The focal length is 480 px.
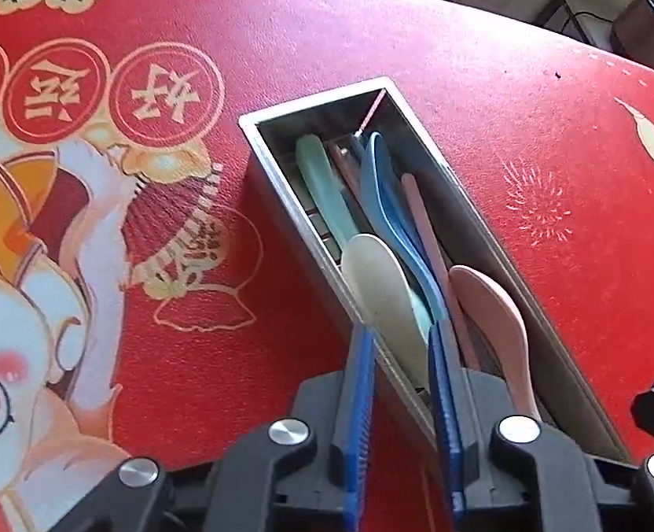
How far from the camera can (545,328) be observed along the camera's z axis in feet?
0.781

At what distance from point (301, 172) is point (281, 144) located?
22mm

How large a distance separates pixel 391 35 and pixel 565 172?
0.583ft

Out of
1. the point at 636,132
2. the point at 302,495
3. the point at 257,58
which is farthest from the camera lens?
the point at 636,132

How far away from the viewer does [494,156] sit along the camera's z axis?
1.082 feet

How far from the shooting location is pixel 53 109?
0.246 metres

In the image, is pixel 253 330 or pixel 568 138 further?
pixel 568 138

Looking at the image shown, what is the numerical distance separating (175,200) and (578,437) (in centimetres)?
26.4

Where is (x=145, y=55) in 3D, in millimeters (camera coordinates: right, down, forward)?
(-121, -131, 277)

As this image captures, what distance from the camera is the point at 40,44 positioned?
10.11 inches

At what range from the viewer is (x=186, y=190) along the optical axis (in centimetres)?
25.5

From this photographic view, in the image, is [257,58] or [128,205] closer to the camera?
[128,205]

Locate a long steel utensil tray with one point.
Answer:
(312,227)

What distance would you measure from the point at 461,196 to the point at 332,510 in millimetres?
214

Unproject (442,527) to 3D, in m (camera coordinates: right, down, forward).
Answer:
(0.056, 0.140, 0.224)

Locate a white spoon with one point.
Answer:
(379,282)

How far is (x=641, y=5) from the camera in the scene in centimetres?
91.3

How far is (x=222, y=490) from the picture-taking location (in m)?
0.067

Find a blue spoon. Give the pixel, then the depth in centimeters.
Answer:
(390, 204), 26.6 centimeters

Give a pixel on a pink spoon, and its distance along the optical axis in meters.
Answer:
[489, 314], 0.243 meters

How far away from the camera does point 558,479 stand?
0.064 metres
